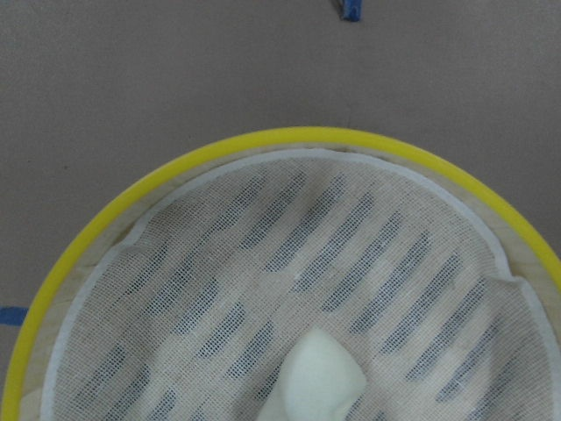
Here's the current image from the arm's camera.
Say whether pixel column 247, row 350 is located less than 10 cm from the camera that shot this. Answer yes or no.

No.

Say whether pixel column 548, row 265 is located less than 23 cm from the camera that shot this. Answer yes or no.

Yes.

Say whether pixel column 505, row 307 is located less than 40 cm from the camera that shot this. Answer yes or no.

Yes.

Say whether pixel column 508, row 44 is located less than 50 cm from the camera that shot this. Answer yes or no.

Yes.

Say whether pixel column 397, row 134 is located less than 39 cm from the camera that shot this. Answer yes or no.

Yes.

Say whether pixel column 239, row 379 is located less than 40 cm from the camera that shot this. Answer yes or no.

Yes.

